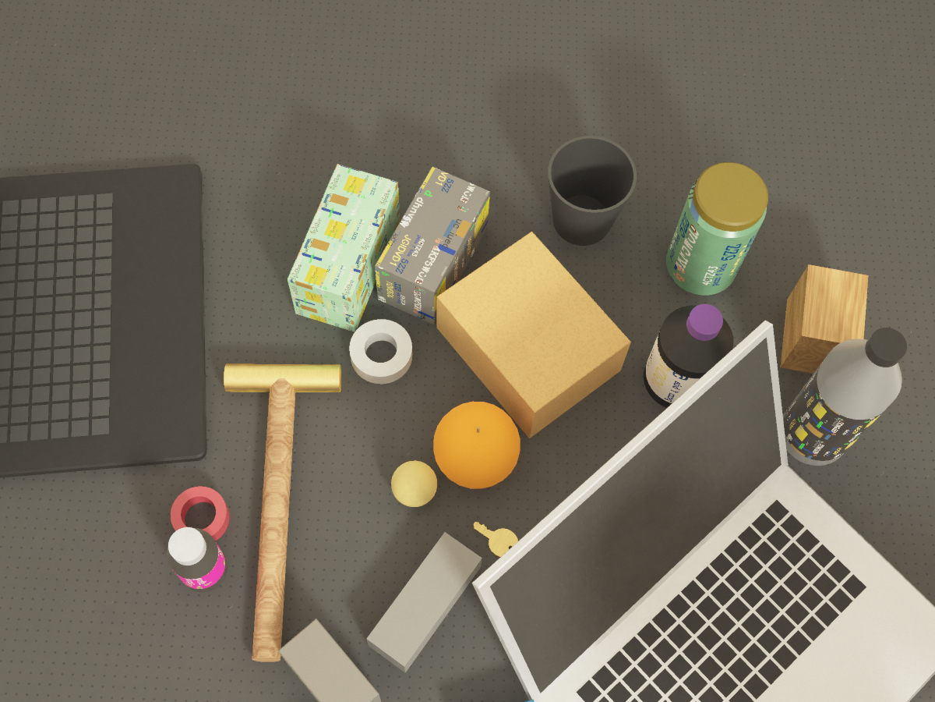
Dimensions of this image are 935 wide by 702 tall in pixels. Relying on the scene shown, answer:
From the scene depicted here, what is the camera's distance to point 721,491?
1113mm

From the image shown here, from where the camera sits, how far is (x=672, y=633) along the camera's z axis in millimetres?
1108

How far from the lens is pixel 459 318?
1160 millimetres

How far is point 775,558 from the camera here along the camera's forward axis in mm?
1138

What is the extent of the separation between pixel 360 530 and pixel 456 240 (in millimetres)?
290

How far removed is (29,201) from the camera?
1.265 metres

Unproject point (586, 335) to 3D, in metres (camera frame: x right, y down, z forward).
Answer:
(0.111, -0.015, 1.156)

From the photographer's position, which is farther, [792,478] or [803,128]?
[803,128]

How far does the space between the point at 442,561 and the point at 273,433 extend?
0.665ft

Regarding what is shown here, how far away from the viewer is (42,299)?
4.010 feet

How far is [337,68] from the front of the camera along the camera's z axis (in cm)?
135.5

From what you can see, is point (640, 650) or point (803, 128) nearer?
point (640, 650)

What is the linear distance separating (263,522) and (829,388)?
1.695 ft

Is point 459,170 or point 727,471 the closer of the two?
point 727,471

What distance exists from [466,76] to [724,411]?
0.518 m

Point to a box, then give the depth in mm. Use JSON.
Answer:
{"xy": [432, 243], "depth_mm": 1186}

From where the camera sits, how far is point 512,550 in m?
0.948

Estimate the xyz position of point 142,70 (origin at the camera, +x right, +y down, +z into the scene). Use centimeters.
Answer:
(-35.4, -30.6, 134.8)
